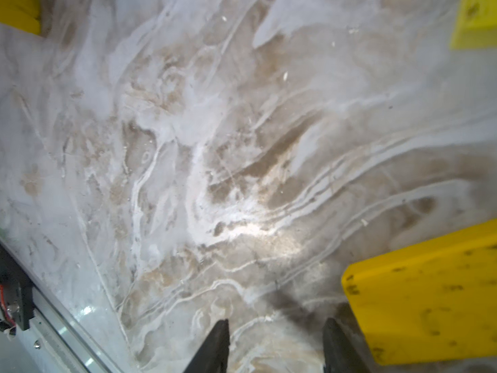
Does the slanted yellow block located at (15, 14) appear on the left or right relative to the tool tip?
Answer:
Left!
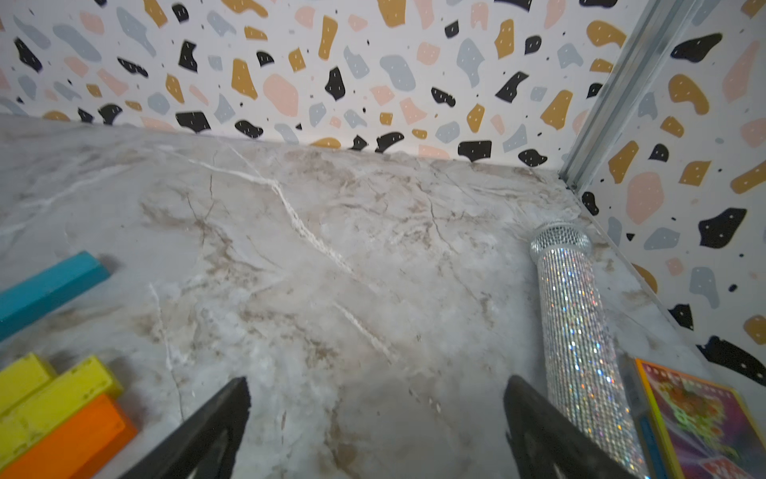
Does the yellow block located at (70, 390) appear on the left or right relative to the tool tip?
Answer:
Left!
